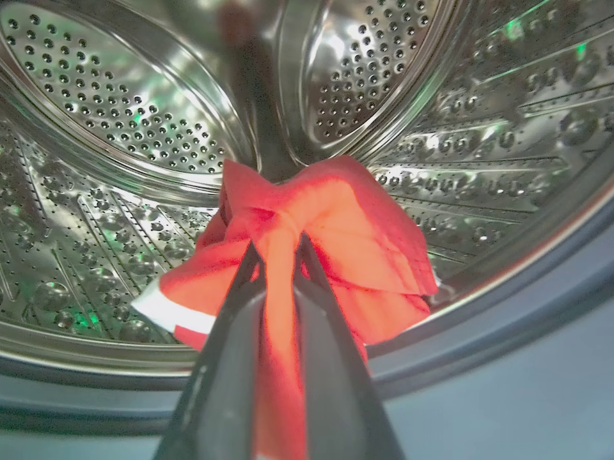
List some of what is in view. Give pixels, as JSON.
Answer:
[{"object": "steel drum", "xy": [104, 95]}]

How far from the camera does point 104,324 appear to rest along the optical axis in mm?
189

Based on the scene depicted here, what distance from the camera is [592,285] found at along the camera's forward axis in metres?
0.14

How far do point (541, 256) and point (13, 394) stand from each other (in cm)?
26.3

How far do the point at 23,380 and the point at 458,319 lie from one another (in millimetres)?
228

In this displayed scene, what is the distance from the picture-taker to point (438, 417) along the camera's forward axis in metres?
0.17

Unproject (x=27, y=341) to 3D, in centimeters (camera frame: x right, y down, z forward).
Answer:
(-14.2, 5.7, 15.0)

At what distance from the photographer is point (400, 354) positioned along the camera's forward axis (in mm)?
199

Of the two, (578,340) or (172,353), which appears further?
(172,353)

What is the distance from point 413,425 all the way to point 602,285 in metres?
0.11

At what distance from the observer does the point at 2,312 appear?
14.7cm

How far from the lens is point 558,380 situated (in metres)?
0.14

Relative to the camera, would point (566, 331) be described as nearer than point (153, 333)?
Yes

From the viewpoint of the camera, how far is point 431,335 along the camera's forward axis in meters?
0.20

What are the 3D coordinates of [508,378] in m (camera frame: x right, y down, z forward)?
(0.097, 0.072, 0.157)

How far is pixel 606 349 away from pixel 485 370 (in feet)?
0.17

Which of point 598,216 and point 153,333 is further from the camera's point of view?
point 153,333

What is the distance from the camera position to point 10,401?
0.13 metres
